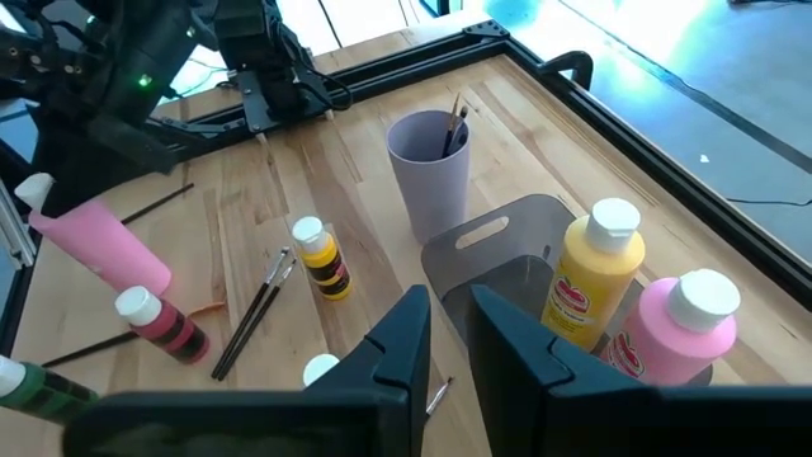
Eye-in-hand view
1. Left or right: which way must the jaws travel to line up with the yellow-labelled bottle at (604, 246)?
right
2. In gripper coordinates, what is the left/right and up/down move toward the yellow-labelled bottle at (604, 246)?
right by 10 centimeters and down by 4 centimeters
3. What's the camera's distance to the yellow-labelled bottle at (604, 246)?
25 centimeters
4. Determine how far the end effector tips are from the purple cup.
25 centimeters
